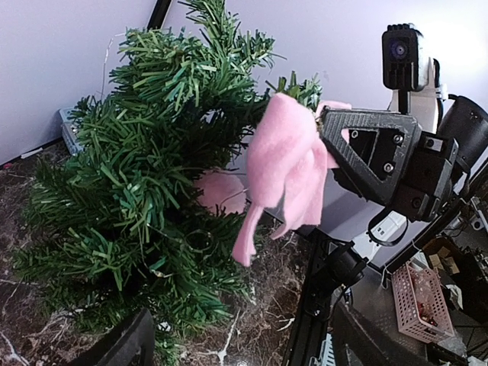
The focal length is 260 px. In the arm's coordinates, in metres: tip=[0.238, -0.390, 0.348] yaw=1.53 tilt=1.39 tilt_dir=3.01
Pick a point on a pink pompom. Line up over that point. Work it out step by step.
Pink pompom: pixel (223, 188)
Spot straight below the gripper: below the image
Error right in the image ≈ 0.001 m
Error up in the image ≈ 0.131 m
Image right, in the arm's axes = (cos(yaw), sin(yaw)) = (cos(1.53), sin(1.53)) = (0.041, 0.999)
Image up, in the arm's axes = (-sin(yaw), cos(yaw)) = (-0.999, 0.041)
Move = error right * image right + error up * image up = 0.001 * (0.041, 0.999) + 0.131 * (-0.999, 0.041) = (-0.131, 0.006) m
Target = tip + move = (0.238, -0.390) + (-0.131, 0.006) = (0.107, -0.384) m
Length of the move = sqrt((-0.131)^2 + 0.006^2) = 0.131 m
Already lined up (within 0.02 m)? 0.131 >= 0.02, so no
